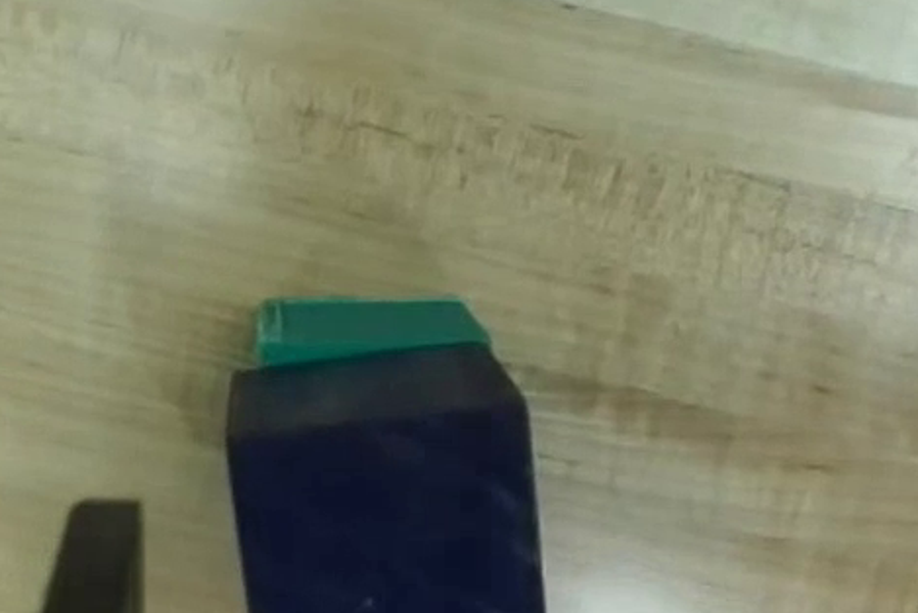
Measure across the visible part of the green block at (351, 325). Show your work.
Physical size ≈ 4.7 cm
Endpoints: (258, 335), (472, 314)
Size in the image = √((472 − 258)² + (335 − 314)²) = 215 px
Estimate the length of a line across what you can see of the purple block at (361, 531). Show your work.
Physical size ≈ 4.8 cm
Endpoints: (239, 546), (537, 511)
Size in the image = √((537 − 239)² + (546 − 511)²) = 300 px
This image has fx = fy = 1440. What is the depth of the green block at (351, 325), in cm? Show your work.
Depth = focal length × physical size ÷ size in the image = 1440 × 4.7 ÷ 215 = 31.5 cm
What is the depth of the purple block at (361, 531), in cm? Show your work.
Depth = focal length × physical size ÷ size in the image = 1440 × 4.8 ÷ 300 = 23.0 cm
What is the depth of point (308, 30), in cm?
30.9
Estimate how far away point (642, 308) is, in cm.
32.3
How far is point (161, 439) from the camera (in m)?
0.329
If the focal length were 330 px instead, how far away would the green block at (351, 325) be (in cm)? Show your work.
Depth = focal length × physical size ÷ size in the image = 330 × 4.7 ÷ 215 = 7.2 cm
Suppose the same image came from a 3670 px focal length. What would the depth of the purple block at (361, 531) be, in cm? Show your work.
Depth = focal length × physical size ÷ size in the image = 3670 × 4.8 ÷ 300 = 58.7 cm
